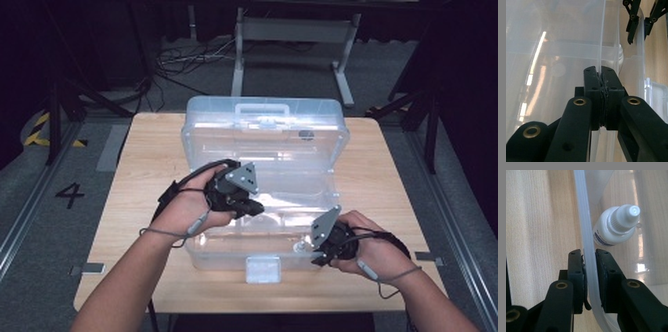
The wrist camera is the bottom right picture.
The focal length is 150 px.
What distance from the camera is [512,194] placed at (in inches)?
6.42

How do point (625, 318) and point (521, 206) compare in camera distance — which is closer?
point (625, 318)

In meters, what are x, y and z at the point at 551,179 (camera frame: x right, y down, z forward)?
(-0.042, -0.083, 0.168)

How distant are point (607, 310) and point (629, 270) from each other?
0.111 m

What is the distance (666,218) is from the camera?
181mm

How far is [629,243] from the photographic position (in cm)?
17.6

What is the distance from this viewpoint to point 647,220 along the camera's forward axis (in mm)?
179

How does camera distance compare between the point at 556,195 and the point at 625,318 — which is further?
the point at 556,195

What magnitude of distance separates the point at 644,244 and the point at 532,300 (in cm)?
14.6

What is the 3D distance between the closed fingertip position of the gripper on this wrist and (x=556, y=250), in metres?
0.066

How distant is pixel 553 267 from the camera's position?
0.167 metres

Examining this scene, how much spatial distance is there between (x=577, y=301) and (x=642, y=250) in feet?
0.429

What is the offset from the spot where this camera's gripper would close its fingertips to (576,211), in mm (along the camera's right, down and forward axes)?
(-13, -53, 58)

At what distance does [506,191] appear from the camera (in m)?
0.162

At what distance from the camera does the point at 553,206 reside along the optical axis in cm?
16.8

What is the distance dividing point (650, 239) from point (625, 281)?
12.9cm

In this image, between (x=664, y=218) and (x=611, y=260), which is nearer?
(x=611, y=260)

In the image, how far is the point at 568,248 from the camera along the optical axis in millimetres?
169

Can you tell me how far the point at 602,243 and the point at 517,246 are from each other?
96 mm

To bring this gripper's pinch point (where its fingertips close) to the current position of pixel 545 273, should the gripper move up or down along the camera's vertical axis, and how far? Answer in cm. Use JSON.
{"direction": "down", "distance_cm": 2.0}

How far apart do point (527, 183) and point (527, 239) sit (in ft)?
0.215

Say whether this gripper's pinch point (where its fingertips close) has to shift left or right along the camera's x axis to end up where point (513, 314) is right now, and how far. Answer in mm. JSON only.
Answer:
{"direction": "left", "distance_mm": 25}

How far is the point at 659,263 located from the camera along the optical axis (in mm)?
180

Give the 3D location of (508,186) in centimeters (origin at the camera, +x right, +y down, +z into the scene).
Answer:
(-9.1, -7.5, 16.3)

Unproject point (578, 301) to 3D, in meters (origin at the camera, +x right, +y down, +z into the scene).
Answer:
(-0.004, 0.024, 0.070)
